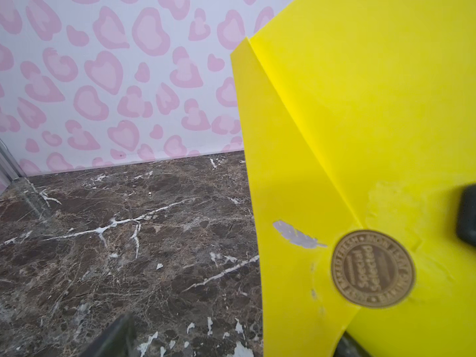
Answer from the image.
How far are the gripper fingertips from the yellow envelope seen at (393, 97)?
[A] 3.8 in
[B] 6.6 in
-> [A] 3.8 in
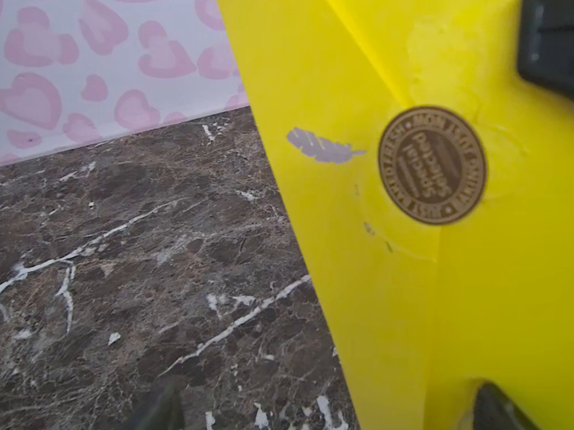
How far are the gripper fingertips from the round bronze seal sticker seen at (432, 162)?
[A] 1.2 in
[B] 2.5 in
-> [B] 2.5 in
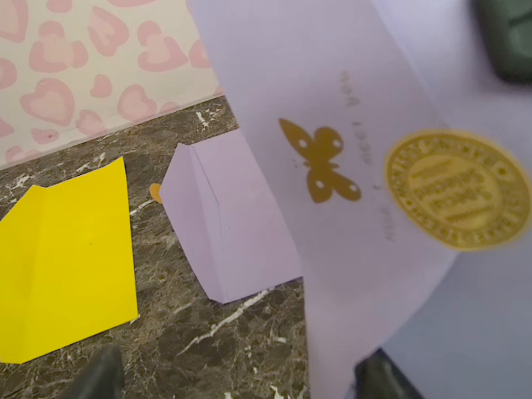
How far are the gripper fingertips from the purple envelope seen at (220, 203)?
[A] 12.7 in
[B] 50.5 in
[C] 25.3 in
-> [A] 12.7 in
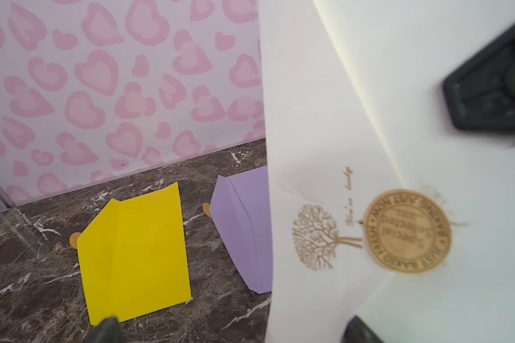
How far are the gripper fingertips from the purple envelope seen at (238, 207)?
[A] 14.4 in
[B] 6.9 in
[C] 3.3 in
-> [A] 14.4 in
